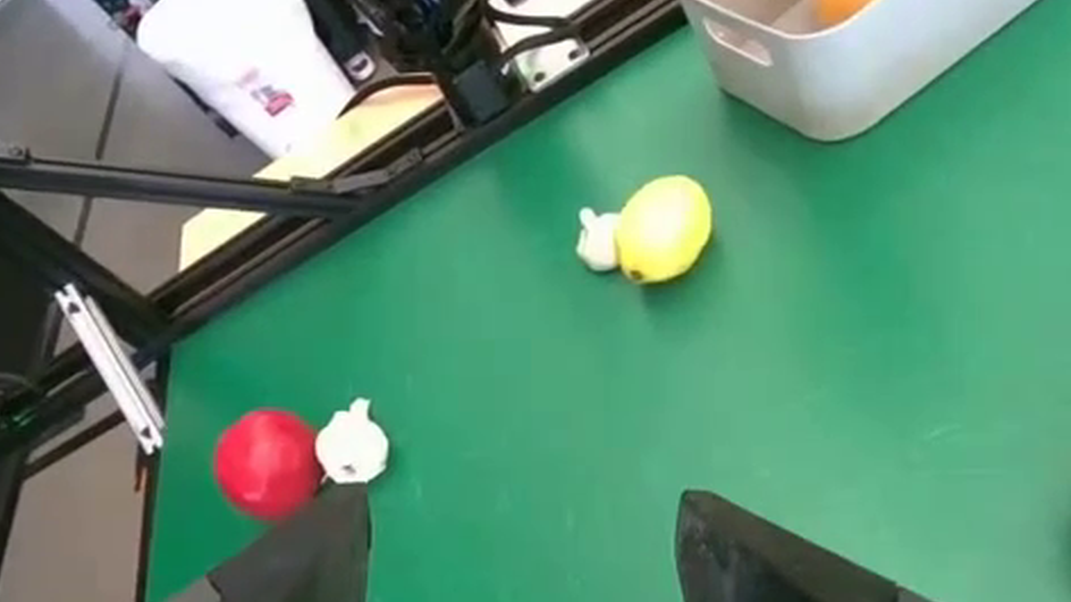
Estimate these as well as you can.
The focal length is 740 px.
Confirm or deny: the lemon located at x=663, y=232 is wider than 5 inches.
[A] No
[B] Yes
=> A
What is the distance between the camera and the lemon located at x=663, y=232?
[A] 15.8 inches
[B] 9.0 inches
[C] 27.7 inches
[D] 5.1 inches
=> A
